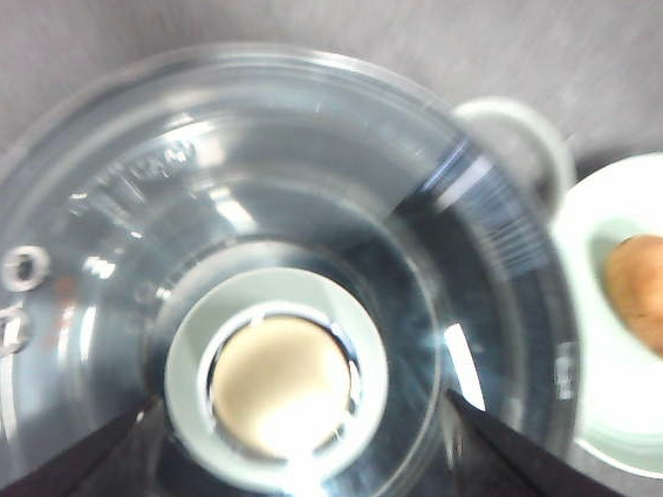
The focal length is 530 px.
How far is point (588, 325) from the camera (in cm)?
36.2
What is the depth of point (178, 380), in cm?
16.5
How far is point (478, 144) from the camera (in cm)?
20.7
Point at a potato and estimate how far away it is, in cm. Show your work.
Position in the image: (638, 261)
Opposite edges: (637, 236), (637, 335)
Size in the image = 335 - 236 = 99 px
Actual size ≈ 6.4 cm
Depth = focal length · actual size / size in the image = 530 · 6.4 / 99 = 34.3 cm
